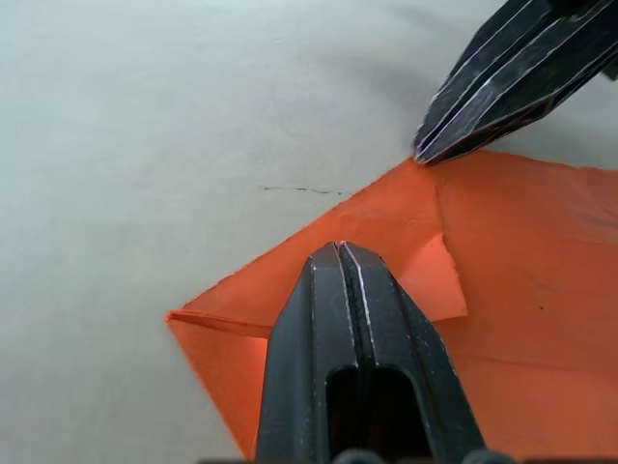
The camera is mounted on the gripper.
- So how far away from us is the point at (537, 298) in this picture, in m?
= 0.104
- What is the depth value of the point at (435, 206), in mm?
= 123
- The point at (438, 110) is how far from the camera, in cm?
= 13.0
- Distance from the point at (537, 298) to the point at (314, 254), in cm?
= 6.8
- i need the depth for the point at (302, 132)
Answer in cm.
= 15.2
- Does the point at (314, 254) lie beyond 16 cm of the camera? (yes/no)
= No.
